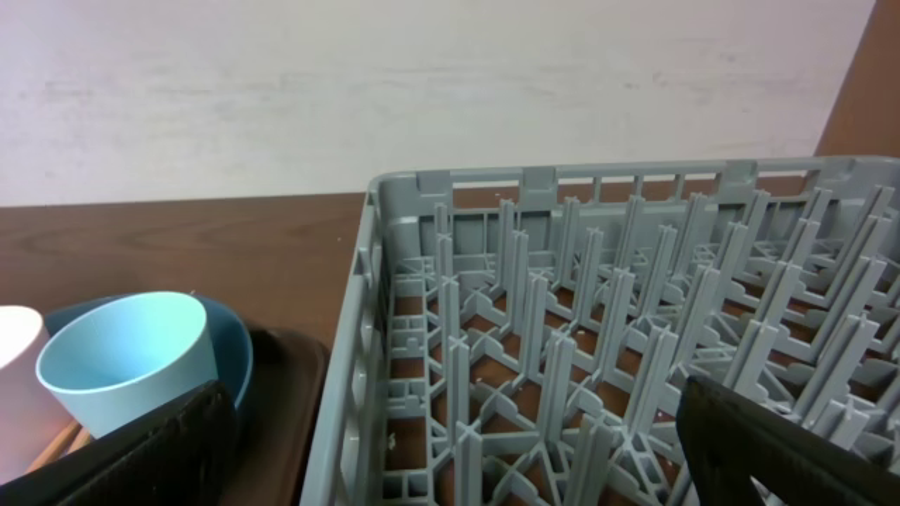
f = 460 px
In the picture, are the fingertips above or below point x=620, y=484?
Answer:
In the picture, the fingertips are above point x=620, y=484.
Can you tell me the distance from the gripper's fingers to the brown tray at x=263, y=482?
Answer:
About 21.6 cm.
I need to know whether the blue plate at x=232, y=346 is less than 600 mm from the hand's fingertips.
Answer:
Yes
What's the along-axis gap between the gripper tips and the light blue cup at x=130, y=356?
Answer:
Around 14.5 cm forward.
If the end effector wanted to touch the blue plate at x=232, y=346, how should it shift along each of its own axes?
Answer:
The fingertips will meet the blue plate at x=232, y=346 after a gripper-frame move of 14.2 cm left, 11.1 cm down and 17.4 cm forward.
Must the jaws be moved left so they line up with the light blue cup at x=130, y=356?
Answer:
Yes
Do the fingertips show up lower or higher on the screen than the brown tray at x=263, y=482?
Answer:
The fingertips are higher in the 2D image.
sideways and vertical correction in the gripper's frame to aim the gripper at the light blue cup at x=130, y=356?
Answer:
The gripper should go 18.9 cm left and 9.7 cm down.
